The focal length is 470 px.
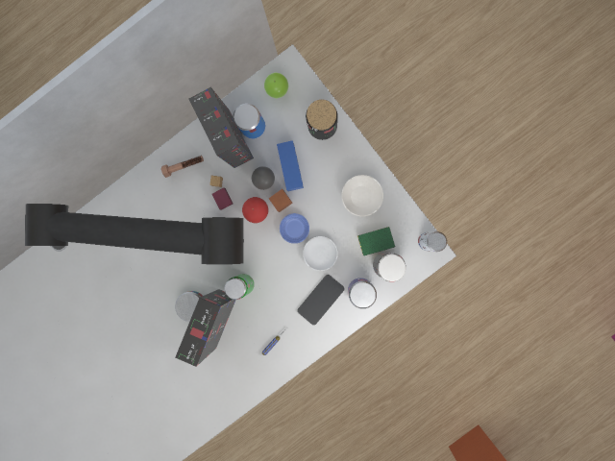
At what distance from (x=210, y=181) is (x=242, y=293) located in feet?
1.12

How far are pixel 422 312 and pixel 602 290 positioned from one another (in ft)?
2.68

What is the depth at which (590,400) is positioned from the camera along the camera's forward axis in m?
2.13

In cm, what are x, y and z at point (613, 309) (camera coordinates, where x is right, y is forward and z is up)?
(139.4, 213.7, -36.1)

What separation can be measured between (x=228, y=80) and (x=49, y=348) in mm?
1074

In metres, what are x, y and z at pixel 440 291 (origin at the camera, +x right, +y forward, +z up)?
(0.619, 2.182, -0.284)

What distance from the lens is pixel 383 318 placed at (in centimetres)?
219.4

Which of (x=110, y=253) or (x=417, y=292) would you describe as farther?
(x=417, y=292)

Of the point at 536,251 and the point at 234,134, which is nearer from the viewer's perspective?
the point at 234,134

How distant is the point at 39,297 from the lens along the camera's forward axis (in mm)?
1401

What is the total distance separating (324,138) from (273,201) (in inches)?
9.12

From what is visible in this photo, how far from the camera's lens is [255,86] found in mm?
1378

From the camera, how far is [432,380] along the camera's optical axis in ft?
7.14

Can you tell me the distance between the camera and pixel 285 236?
1.35 m

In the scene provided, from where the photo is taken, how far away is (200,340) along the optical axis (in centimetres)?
116.7

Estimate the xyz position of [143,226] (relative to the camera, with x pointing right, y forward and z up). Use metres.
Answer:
(-0.330, 0.945, 0.009)

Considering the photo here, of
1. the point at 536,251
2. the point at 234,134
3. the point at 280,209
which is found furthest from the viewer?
the point at 536,251

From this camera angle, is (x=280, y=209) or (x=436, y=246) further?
(x=280, y=209)

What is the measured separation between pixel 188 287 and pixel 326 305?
1.332ft

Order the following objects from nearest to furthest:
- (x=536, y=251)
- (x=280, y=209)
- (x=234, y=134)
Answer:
(x=234, y=134)
(x=280, y=209)
(x=536, y=251)

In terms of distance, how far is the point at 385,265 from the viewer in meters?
1.20

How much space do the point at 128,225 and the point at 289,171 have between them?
511 mm

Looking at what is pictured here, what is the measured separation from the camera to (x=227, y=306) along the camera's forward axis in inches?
49.81
